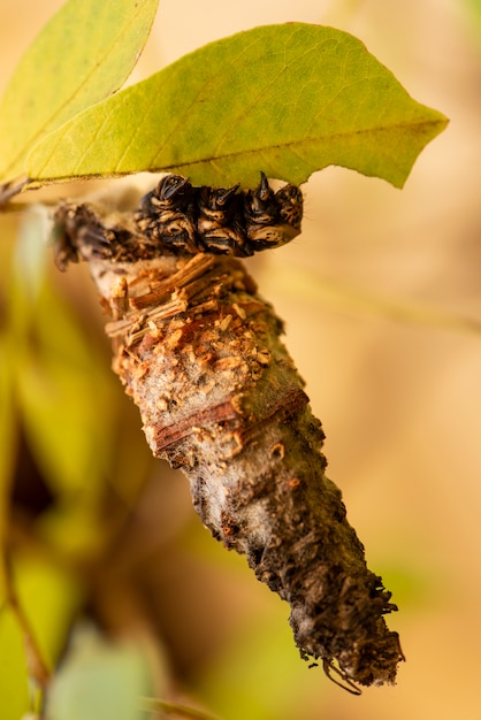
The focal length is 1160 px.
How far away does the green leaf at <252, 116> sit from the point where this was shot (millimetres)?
Its depth is about 80 mm.
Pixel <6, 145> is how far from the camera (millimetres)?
It's about 92 mm away.
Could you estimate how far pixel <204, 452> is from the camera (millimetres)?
Looks like 80 mm.
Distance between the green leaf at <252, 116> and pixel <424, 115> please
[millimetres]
~12 mm
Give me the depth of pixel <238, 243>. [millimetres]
Depth: 84 mm.
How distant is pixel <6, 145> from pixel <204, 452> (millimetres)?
31 mm
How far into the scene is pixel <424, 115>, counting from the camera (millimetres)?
Looks like 77 mm.
